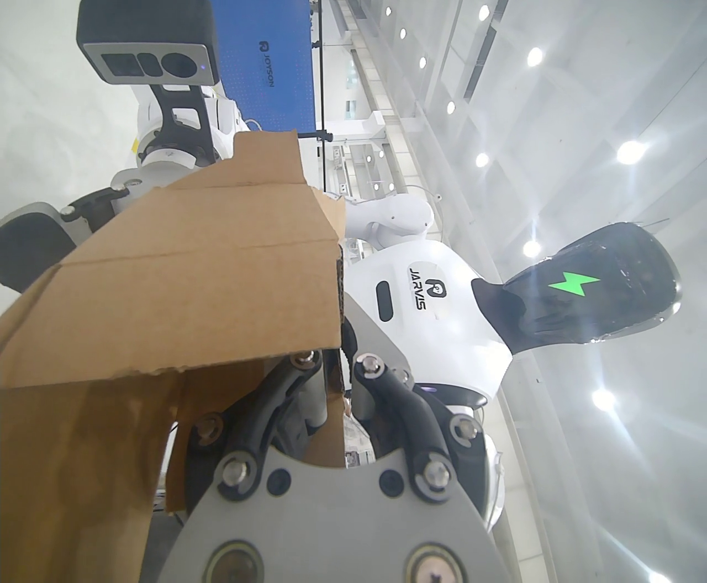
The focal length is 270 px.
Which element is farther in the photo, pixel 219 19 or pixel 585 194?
pixel 585 194

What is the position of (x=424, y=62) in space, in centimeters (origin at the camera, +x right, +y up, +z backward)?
(170.6, 461.6, -494.8)

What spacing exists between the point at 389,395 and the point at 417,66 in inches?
288.16

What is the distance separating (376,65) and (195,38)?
27.064ft

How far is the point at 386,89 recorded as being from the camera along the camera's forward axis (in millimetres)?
6051

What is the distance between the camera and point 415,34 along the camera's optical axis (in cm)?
503.1

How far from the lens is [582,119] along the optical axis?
2.93 metres

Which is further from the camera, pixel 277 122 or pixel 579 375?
pixel 579 375

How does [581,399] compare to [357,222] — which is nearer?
[357,222]

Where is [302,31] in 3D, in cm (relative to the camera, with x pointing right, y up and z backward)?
(-30.4, 231.4, -216.7)

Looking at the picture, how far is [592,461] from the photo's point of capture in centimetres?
315.6

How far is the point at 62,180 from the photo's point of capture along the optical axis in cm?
33.5

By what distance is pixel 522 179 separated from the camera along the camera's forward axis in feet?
12.43

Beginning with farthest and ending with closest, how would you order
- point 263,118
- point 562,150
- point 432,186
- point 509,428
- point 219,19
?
point 432,186 → point 509,428 → point 562,150 → point 263,118 → point 219,19

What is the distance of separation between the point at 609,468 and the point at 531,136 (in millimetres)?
4511

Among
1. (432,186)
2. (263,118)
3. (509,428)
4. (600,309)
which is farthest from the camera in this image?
(432,186)

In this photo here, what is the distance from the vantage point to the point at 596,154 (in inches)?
112.63

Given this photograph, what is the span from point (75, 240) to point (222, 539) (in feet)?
0.60

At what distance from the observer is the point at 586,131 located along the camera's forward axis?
291.2cm

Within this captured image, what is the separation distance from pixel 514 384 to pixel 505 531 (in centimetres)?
227.7

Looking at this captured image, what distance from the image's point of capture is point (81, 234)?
14.7 cm

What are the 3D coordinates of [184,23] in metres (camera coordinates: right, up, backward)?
(-0.076, 0.135, -0.118)

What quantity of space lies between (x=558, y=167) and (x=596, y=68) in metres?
1.14
